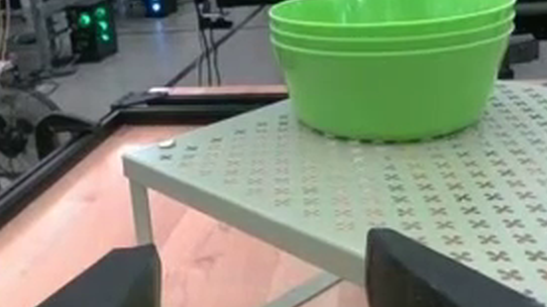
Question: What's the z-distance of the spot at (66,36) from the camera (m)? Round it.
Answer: 4.69 metres.

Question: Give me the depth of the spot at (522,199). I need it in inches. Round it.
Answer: 10 inches.

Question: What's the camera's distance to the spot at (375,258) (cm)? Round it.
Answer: 10 centimetres.

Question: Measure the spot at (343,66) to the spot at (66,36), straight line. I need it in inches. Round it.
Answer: 187 inches.

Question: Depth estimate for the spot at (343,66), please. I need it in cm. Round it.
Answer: 29 centimetres.

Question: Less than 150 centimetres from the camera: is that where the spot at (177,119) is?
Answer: Yes.

